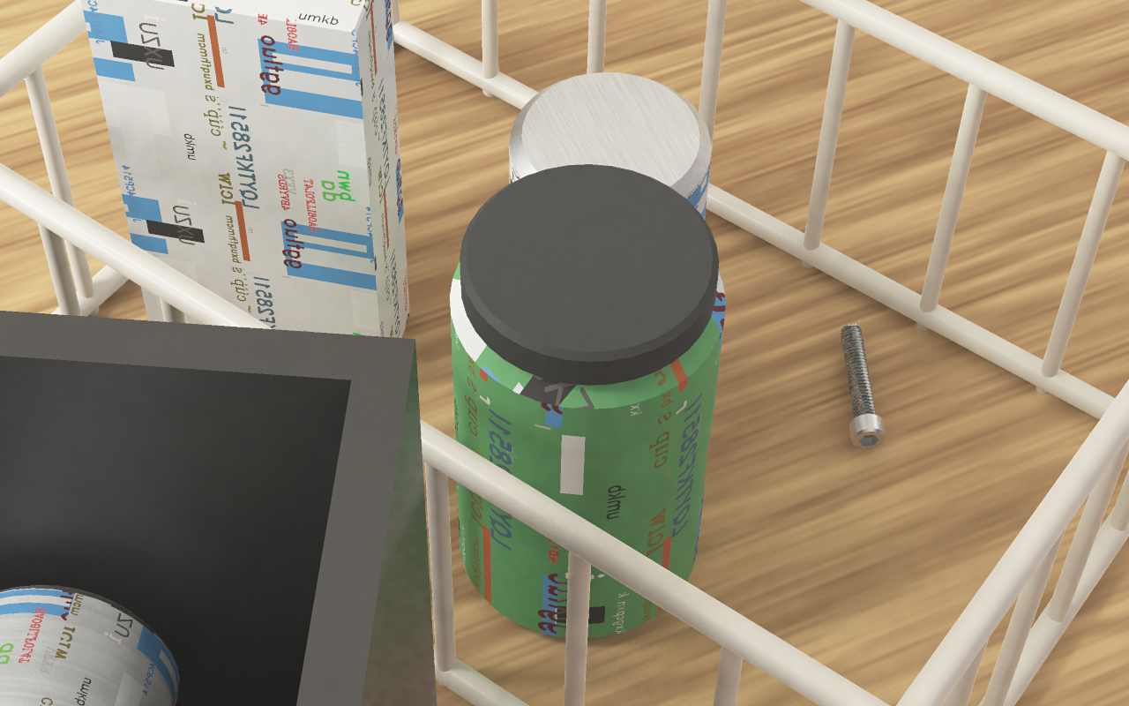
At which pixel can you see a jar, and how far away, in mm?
[586, 380], 625 mm

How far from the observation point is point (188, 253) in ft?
2.50

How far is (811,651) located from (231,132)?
10.14 inches

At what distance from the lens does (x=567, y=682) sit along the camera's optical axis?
66.5 cm

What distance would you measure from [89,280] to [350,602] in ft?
1.15

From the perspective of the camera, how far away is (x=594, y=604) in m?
0.71

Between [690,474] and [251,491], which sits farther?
[690,474]

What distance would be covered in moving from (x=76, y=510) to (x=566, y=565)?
175 millimetres

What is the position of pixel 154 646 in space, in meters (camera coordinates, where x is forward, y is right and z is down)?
(0.601, -0.112, 0.080)

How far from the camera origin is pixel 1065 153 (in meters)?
0.88

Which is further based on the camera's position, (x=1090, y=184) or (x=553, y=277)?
(x=1090, y=184)

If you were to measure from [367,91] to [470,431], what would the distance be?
112 millimetres

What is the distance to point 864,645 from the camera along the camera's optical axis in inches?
29.05

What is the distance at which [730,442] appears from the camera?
78.9 cm

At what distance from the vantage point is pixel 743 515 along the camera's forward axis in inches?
30.30

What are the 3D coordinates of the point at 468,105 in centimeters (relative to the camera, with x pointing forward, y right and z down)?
(89.1, -3.9, -10.0)

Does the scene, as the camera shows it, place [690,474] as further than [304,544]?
Yes

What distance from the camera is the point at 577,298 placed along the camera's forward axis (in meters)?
0.63
